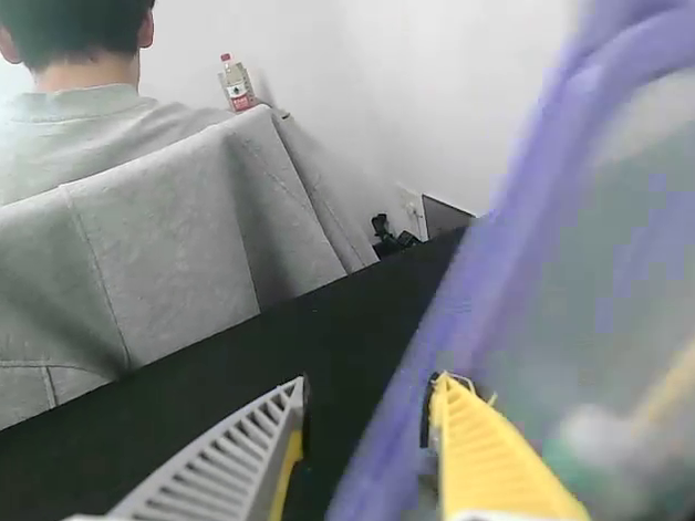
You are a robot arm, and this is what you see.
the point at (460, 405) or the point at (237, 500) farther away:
the point at (460, 405)
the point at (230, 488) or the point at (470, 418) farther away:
the point at (470, 418)
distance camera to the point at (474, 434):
10.0 cm
